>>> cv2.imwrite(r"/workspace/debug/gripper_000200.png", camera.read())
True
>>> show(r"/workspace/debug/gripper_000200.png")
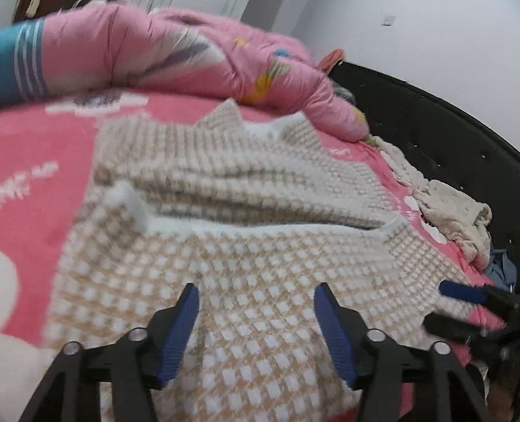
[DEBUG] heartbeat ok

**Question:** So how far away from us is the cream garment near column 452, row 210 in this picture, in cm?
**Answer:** 51.2 centimeters

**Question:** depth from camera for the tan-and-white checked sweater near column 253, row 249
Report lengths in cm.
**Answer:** 18.0 centimeters

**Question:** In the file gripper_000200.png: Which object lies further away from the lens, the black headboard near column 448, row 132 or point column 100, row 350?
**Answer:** The black headboard near column 448, row 132

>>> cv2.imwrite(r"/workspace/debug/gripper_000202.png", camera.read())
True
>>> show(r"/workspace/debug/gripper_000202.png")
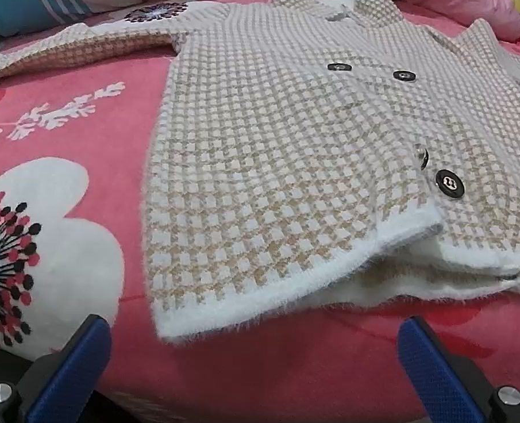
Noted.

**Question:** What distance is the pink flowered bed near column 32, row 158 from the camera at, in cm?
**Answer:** 27.9 centimeters

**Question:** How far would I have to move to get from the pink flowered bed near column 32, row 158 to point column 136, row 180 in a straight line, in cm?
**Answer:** 12.1 centimeters

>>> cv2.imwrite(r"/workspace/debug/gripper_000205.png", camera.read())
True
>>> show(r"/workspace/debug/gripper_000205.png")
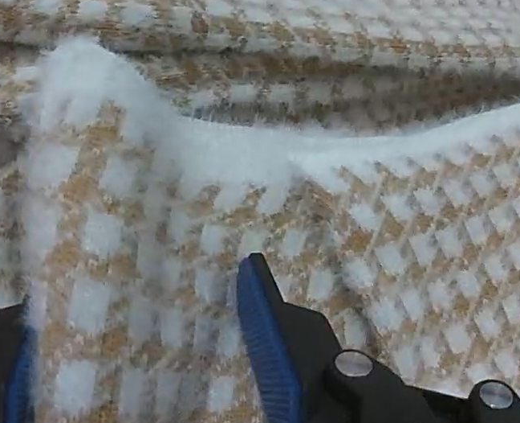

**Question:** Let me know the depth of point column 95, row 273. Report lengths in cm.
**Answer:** 8.9 centimeters

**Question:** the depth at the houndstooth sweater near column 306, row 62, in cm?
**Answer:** 14.8 centimeters

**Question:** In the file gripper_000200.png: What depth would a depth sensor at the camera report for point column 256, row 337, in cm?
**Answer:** 12.6 centimeters

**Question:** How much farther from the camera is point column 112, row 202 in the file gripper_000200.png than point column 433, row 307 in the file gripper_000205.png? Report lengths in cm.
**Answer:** 2.9 centimeters

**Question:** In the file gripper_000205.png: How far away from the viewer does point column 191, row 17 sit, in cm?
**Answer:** 13.1 centimeters

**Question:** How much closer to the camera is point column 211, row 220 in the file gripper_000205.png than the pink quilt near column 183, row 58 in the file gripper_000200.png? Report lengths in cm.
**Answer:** 42.8 centimeters

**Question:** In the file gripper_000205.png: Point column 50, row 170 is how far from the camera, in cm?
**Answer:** 9.5 centimeters

